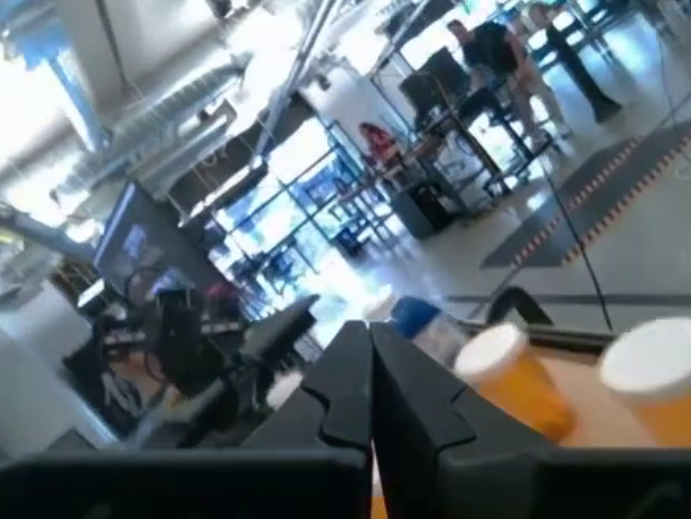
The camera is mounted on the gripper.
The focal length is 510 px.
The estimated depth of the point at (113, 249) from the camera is 47.3 in.
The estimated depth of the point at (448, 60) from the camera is 155.3 in.
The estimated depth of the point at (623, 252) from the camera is 106.8 in.
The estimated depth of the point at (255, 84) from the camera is 132.9 in.
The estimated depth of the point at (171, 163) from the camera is 135.8 in.
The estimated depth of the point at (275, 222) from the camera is 167.3 in.
